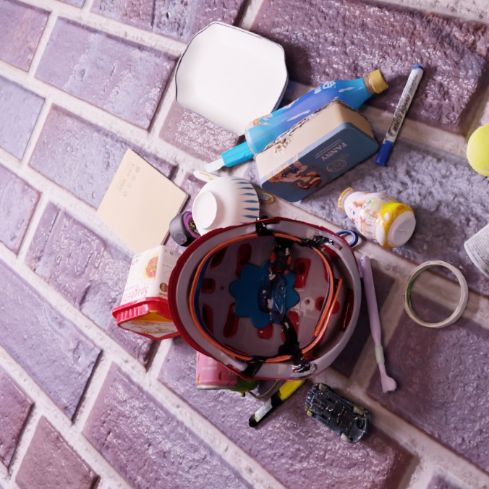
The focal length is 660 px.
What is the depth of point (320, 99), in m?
0.939
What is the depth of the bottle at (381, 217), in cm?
89.0
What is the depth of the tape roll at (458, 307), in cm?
84.6
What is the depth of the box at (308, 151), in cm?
94.9
